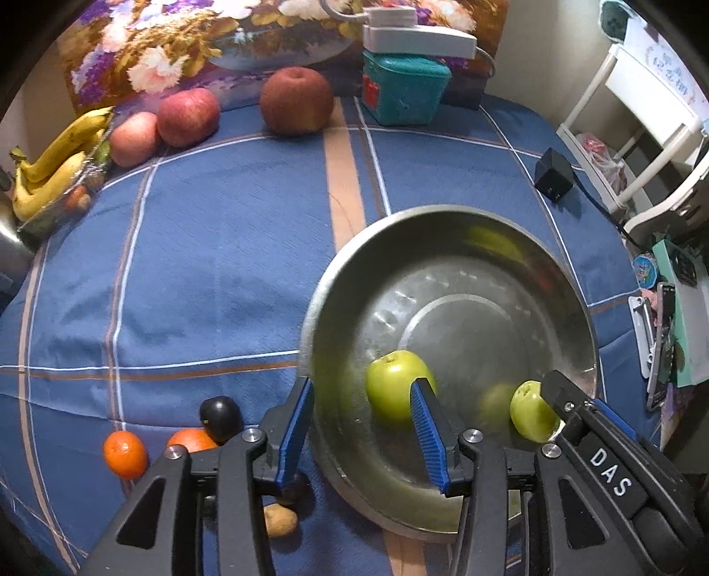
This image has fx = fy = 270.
1. Check whether the distance from the camera to the metal bowl @ (443, 221) is below 8 cm. Answer yes or no.
no
2. Please tell me the depth of the blue checked tablecloth @ (199, 265) as seen from the camera. (Unit: cm)
18 cm
3. Is the spot at pixel (340, 534) nearer the camera than the spot at pixel (316, 91), or is it the reverse?
the spot at pixel (340, 534)
4. Distance of the spot at pixel (365, 342) from the lens (cm)?
18 cm
5. Could you check which is nearer to the camera, the spot at pixel (184, 227) or the spot at pixel (443, 483)?
the spot at pixel (443, 483)
